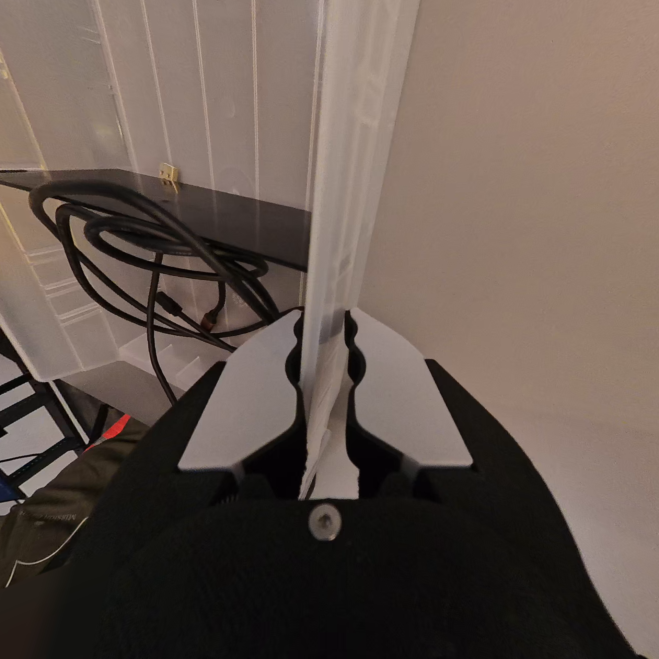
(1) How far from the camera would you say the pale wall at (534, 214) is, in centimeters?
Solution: 12.4 centimeters
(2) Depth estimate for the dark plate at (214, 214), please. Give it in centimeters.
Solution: 14.0 centimeters
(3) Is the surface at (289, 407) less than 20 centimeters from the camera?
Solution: yes
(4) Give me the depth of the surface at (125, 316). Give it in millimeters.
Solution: 209 millimeters
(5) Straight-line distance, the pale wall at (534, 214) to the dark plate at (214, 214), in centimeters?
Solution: 15.1 centimeters
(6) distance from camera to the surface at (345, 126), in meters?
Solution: 0.077 meters
